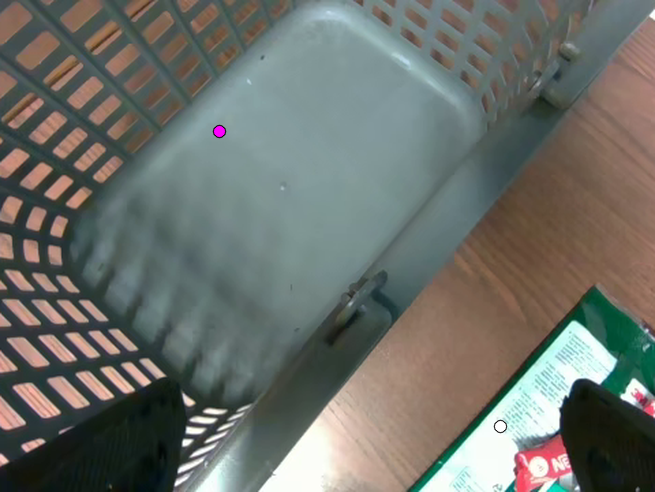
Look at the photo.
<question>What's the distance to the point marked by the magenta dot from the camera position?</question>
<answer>43.7 cm</answer>
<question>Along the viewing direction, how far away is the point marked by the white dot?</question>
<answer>36.8 cm</answer>
